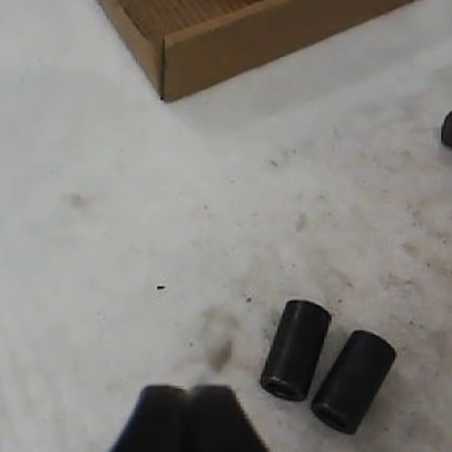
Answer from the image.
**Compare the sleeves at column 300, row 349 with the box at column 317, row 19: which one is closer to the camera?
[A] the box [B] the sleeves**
B

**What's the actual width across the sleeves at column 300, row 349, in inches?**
0.7 in

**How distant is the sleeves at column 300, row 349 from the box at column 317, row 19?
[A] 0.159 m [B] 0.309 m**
A

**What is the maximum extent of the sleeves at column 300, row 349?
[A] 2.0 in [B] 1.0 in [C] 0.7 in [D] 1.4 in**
D

